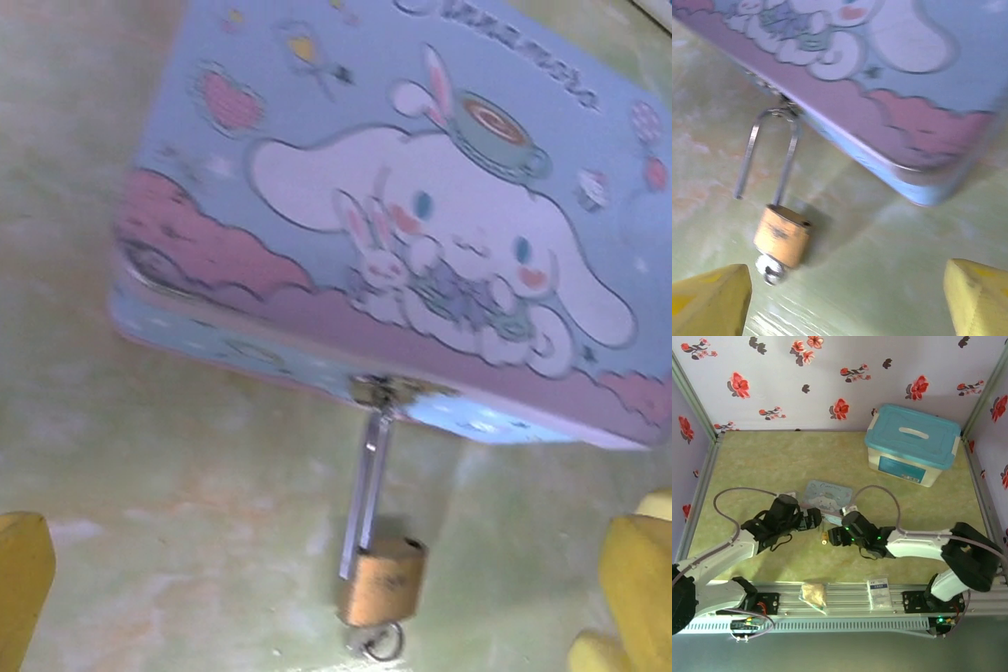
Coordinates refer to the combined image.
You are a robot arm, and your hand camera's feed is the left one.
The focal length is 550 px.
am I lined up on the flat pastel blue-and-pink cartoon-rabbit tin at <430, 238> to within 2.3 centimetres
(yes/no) No.
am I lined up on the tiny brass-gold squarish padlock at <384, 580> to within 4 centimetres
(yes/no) No.
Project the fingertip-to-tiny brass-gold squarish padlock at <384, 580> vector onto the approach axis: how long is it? 5 centimetres.
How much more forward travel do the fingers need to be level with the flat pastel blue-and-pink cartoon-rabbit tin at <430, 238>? 7 centimetres.
